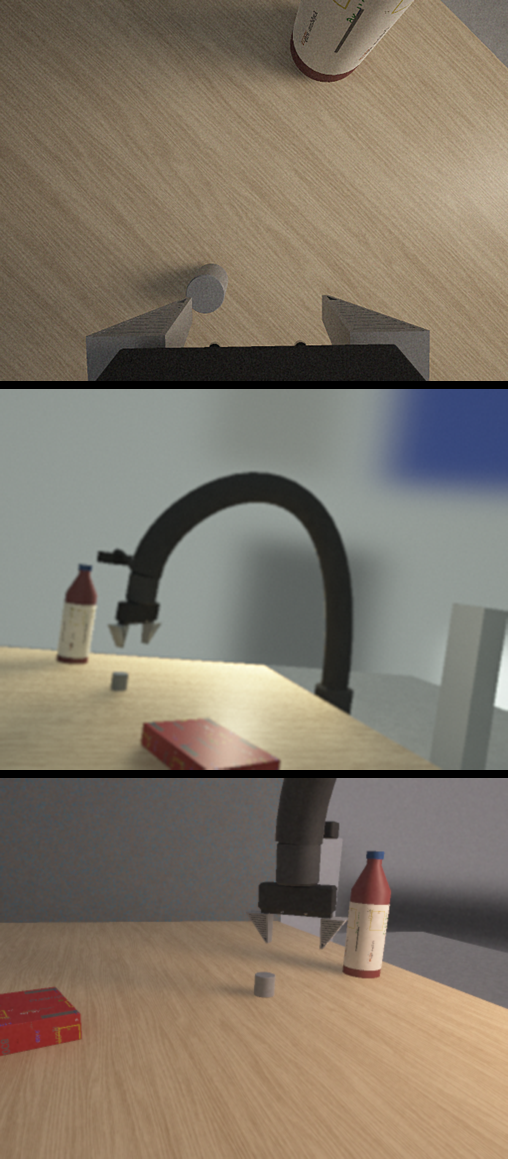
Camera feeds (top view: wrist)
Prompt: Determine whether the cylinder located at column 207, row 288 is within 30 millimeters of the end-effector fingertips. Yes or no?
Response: no

